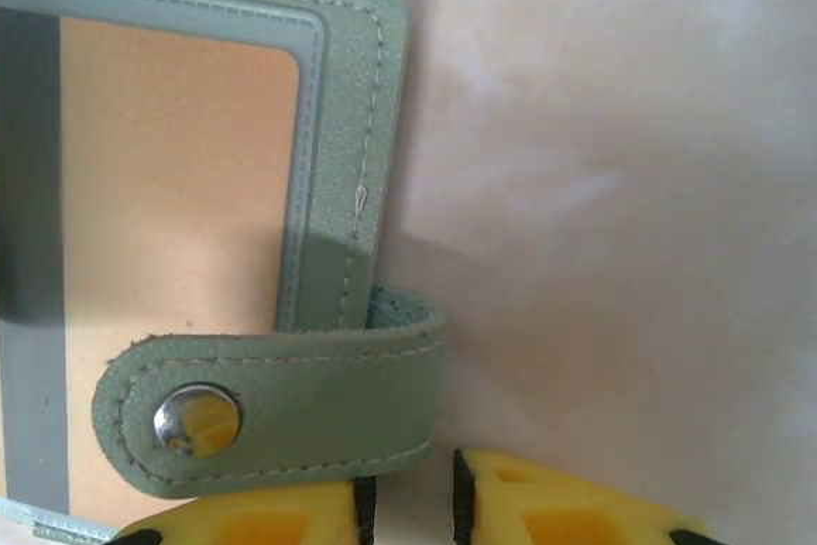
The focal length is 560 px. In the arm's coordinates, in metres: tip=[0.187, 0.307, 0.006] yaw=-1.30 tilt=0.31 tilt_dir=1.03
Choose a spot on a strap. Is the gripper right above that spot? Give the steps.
Strap: at (285, 404)
Spot straight below the gripper: (416, 471)
Error right in the image ≈ -0.013 m
Error up in the image ≈ 0.022 m
Image right, in the arm's axes = (cos(yaw), sin(yaw)) = (cos(-1.30), sin(-1.30)) = (0.267, -0.964)
Image up, in the arm's axes = (-sin(yaw), cos(yaw)) = (0.964, 0.267)
Move = error right · image right + error up · image up = -0.013 · (0.267, -0.964) + 0.022 · (0.964, 0.267) = (0.018, 0.018) m
Goal = tip + move = (0.187, 0.307) + (0.018, 0.018) = (0.205, 0.325) m
Distance to move = √(0.018² + 0.018²) = 0.025 m
Lined up (within 0.02 m)? 0.025 ≥ 0.02, so no
